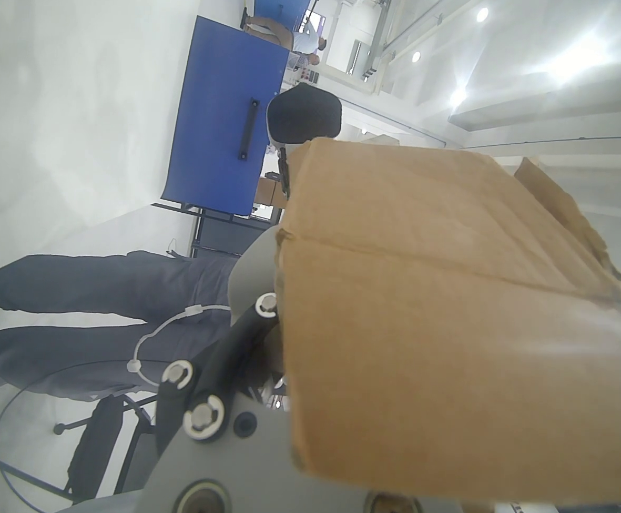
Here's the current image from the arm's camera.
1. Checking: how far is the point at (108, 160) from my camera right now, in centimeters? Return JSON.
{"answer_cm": 27.2}
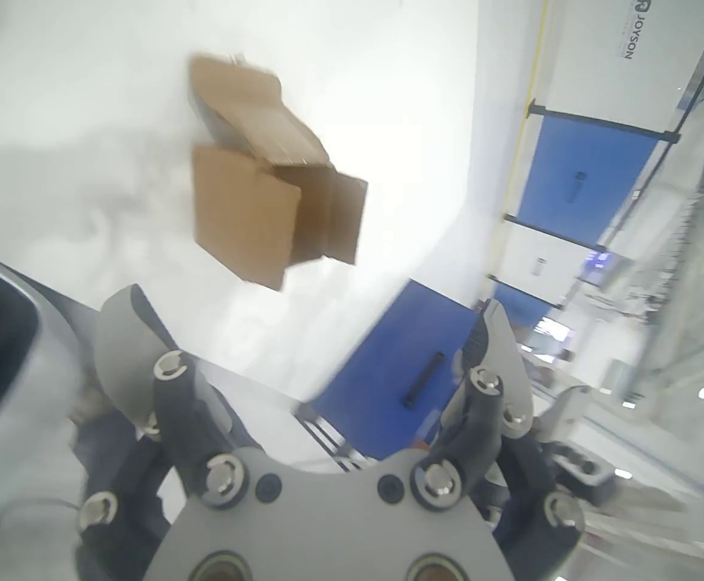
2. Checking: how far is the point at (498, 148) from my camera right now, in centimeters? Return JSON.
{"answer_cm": 258.6}
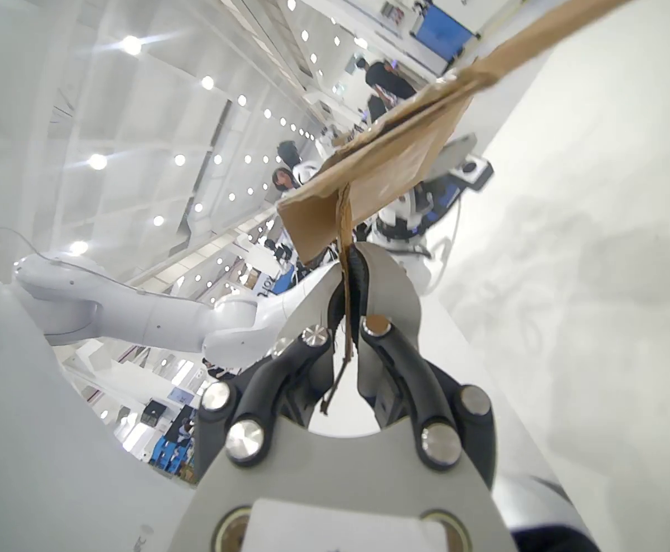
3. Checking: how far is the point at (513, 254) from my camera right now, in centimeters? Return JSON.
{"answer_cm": 35.4}
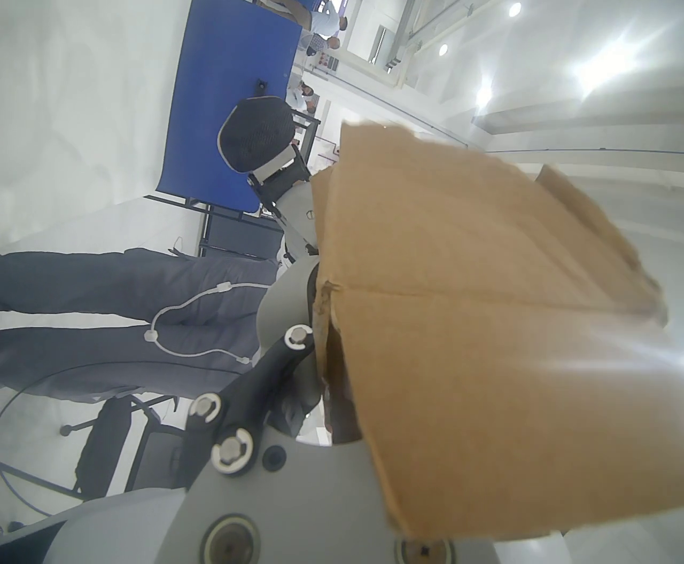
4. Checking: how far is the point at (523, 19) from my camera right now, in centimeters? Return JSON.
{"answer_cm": 324.1}
